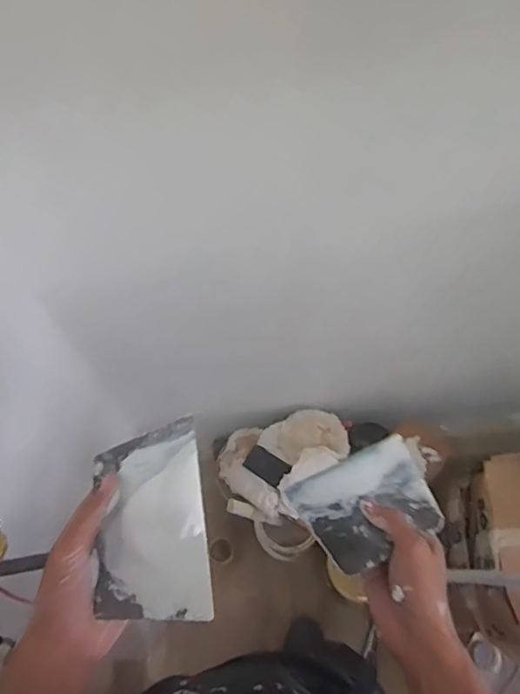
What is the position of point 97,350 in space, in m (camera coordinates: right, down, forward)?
(-0.243, 0.006, 0.821)

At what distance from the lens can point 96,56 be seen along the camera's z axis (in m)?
0.526

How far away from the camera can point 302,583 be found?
159.6 centimetres

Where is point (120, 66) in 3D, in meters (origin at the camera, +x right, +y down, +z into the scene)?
(-0.140, -0.282, 0.551)

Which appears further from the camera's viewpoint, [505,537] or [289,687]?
[505,537]

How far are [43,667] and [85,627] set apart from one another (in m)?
0.037

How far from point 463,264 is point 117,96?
85.9cm

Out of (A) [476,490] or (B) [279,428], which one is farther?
(B) [279,428]

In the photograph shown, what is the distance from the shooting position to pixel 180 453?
0.414 metres

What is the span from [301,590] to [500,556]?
0.613m

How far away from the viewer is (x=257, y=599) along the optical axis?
1493 millimetres

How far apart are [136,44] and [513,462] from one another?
1154mm

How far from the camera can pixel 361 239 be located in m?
0.990

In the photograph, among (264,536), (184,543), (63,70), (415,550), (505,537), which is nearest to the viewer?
(184,543)

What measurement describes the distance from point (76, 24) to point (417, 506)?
535 millimetres

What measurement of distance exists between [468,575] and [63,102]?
1.188 metres

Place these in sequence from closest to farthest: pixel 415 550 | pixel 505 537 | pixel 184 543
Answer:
pixel 184 543
pixel 415 550
pixel 505 537

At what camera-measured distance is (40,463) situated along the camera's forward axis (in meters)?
0.836

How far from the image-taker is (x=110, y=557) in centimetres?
40.4

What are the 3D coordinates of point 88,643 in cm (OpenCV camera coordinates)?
(-12.2, 21.1, 39.1)

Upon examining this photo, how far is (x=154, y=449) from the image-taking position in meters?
0.427

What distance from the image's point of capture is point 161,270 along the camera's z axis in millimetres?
811
